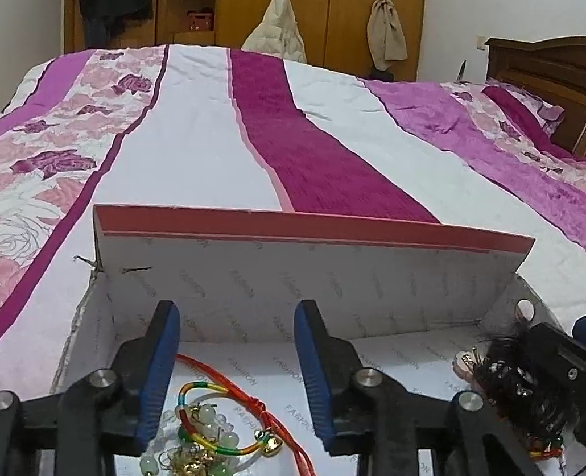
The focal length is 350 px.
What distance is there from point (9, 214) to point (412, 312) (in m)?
0.345

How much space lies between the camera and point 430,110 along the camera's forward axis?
1051mm

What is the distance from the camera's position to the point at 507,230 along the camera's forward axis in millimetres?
408

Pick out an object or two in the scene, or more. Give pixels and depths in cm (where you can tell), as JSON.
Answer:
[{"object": "bed", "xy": [353, 102], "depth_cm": 98.4}, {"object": "beaded bracelets", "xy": [207, 460]}, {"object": "open box", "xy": [296, 233], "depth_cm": 16.6}]

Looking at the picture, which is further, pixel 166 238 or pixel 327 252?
pixel 327 252

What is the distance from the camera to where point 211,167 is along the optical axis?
0.425 meters

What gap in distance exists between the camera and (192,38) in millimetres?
2206

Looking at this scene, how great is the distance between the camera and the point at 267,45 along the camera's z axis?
2.079 meters

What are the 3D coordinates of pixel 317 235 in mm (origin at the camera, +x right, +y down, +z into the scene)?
(12, -1, 170)

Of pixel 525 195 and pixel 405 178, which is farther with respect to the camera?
pixel 525 195

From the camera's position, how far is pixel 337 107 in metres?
0.934

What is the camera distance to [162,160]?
0.428 meters

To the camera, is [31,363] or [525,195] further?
[525,195]

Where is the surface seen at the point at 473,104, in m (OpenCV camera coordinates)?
(0.737, -0.508, 1.190)

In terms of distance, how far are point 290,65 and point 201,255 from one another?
1061 millimetres

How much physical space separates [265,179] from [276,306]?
247mm

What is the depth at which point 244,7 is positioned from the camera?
200.9cm

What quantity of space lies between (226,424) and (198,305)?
0.217 ft
